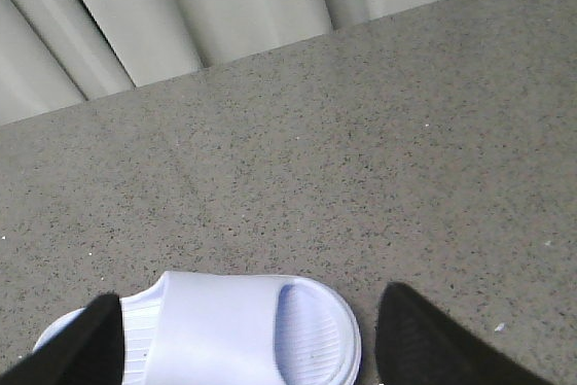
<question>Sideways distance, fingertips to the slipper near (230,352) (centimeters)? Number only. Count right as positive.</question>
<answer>-1.1</answer>
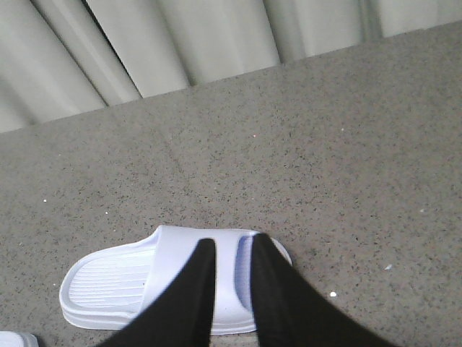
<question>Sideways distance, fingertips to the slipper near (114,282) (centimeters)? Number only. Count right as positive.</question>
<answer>-11.8</answer>
